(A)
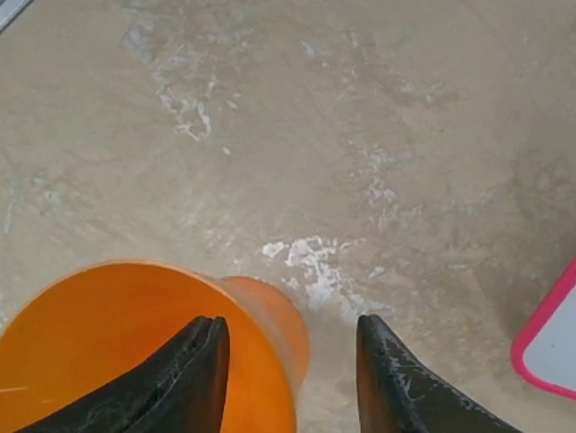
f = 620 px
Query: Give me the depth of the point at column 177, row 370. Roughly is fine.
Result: About 105 mm.
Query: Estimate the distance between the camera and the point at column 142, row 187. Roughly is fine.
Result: About 331 mm.
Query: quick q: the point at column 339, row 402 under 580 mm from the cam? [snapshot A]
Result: Yes.
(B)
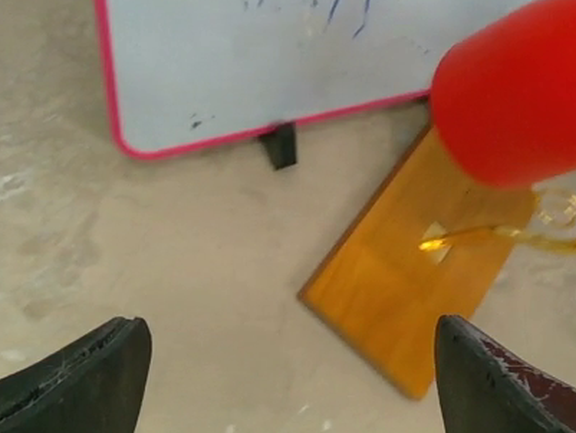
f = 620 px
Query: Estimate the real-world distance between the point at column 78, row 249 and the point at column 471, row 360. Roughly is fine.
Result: About 327 mm.
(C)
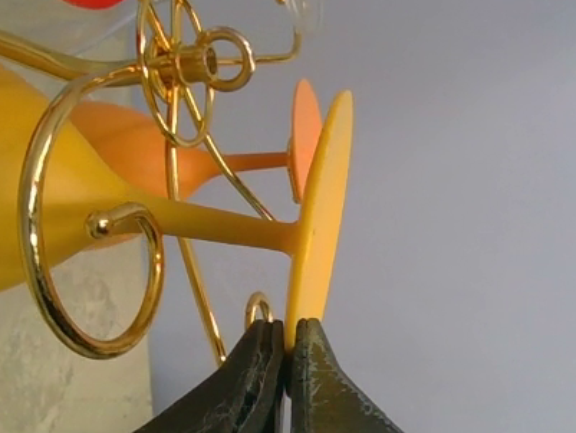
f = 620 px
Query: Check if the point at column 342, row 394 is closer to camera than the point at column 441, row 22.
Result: Yes.
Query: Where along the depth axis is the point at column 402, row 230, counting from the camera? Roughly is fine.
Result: About 792 mm.
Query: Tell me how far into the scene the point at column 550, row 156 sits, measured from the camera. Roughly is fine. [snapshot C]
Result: About 747 mm.
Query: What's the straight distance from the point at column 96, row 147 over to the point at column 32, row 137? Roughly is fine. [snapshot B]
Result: About 39 mm.
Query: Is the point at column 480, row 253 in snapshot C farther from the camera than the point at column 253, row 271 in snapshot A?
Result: Yes.
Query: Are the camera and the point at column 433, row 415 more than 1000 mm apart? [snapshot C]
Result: No.
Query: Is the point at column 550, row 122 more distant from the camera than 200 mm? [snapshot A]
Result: Yes.
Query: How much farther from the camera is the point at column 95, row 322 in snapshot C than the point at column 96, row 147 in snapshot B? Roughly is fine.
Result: 308 mm.
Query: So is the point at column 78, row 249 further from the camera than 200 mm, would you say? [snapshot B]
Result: Yes.
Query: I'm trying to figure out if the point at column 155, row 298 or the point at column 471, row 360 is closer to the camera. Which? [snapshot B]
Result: The point at column 471, row 360.
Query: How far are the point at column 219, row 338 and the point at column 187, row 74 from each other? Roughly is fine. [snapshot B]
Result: About 173 mm.
